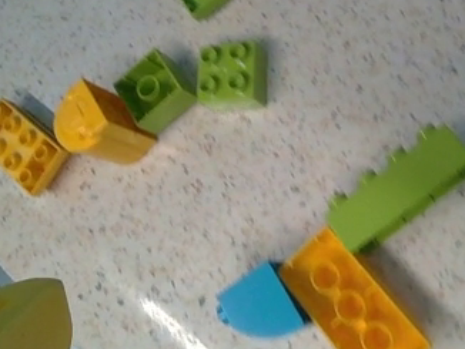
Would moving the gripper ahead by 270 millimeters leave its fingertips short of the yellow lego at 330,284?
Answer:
No
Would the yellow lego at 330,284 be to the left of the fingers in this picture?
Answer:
No
